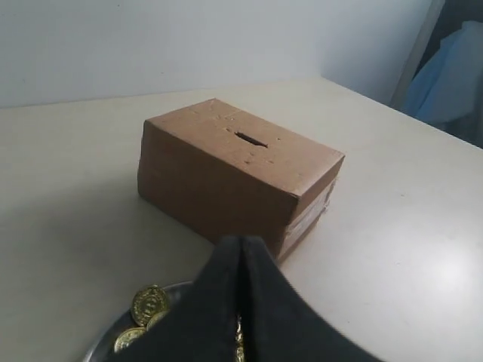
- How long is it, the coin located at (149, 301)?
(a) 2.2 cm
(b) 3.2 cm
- b
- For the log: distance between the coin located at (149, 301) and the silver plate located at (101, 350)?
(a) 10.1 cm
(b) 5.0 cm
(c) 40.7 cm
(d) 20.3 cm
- b
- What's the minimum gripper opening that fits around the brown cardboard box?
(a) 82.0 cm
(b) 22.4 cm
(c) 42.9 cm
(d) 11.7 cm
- b
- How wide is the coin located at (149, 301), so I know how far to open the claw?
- 2.3 cm
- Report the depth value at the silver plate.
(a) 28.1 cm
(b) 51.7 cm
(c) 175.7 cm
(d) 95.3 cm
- a
